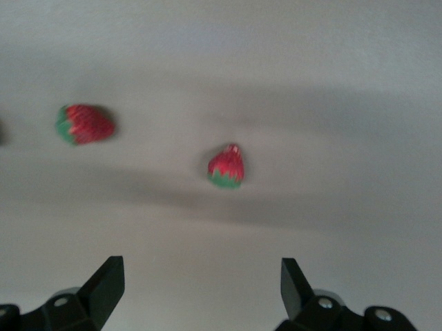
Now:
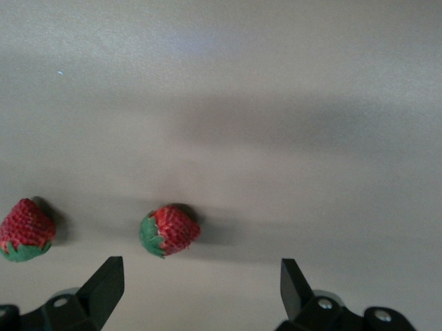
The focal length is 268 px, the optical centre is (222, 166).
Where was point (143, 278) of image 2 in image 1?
[71, 180]
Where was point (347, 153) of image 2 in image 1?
[232, 59]
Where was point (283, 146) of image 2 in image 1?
[175, 52]
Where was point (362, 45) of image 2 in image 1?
out of view
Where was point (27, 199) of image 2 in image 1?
out of view
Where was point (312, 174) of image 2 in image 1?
[204, 79]
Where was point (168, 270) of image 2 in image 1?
[91, 172]
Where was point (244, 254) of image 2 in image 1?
[155, 155]
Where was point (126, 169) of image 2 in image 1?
[43, 76]
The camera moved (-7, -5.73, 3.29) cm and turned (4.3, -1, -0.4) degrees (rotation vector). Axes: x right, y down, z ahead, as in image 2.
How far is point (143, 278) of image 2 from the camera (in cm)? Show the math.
In image 1: (71, 180)
Lens distortion: small
Corrected for the turn = (71, 180) rotated by (-4.3, 1, 0.4) degrees = (76, 199)
Parallax in y = 199 - 278 = -79 px
Pixels from centre = 199 - 166 = 33 px
Depth = (focal length · move down - pixels from centre · move ahead) / parallax = (268 · (-5.73) - 33 · 3.29) / (-79) = (-1535.64 - 108.57) / (-79) = -1644.21 / (-79) = 20.8 cm
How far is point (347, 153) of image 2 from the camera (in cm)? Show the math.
In image 1: (232, 59)
Lens distortion: small
Corrected for the turn = (232, 59) rotated by (-4.3, 1, 0.4) degrees = (237, 82)
Parallax in x = 237 - 347 = -110 px
Pixels from centre = 237 - 222 = 15 px
Depth = (focal length · move right - pixels from centre · move ahead) / parallax = (268 · (-7) - 15 · 3.29) / (-110) = (-1876 - 49.35) / (-110) = -1925.35 / (-110) = 17.5 cm
